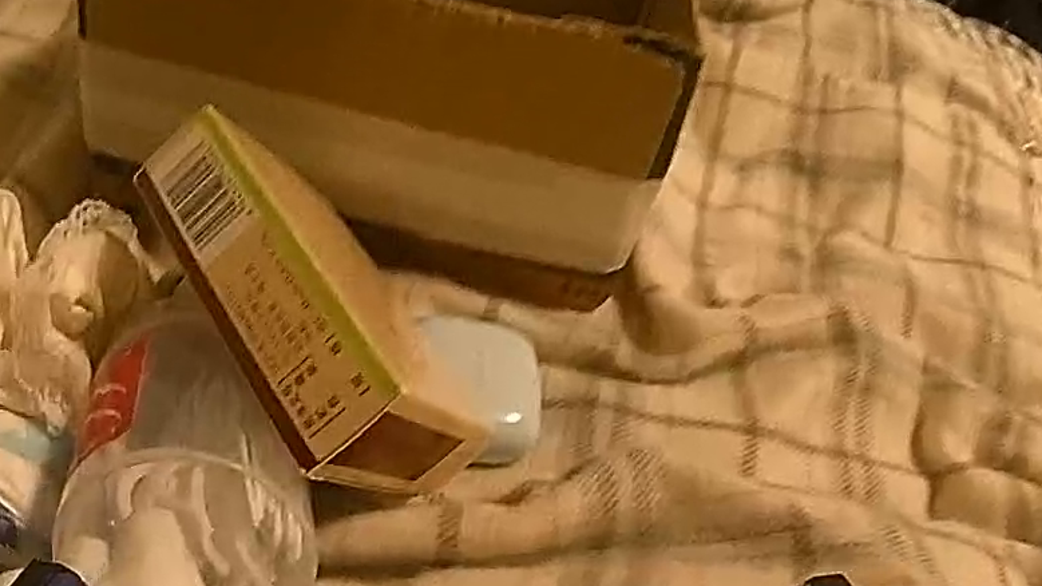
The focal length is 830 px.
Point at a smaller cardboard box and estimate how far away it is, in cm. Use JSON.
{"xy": [325, 339], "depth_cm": 18.3}
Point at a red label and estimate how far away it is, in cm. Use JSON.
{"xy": [118, 381], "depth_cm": 19.1}
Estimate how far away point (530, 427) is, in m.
0.260
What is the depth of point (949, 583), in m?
0.193
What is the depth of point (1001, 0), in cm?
113.0
